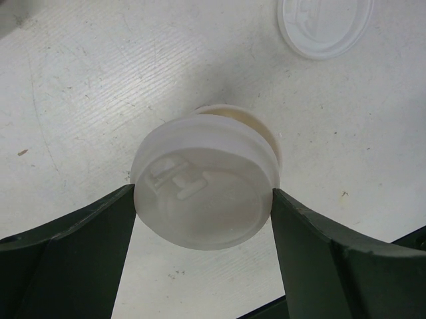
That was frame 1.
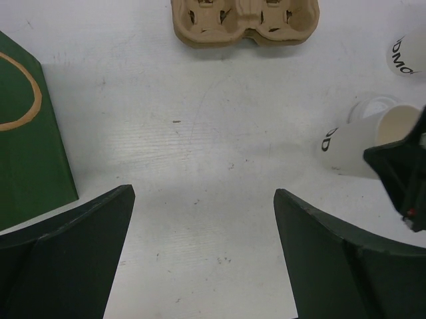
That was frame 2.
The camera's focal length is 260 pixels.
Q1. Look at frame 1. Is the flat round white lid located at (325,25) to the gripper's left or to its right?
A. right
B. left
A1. A

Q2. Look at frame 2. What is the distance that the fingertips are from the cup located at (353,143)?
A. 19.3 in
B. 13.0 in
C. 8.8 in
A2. C

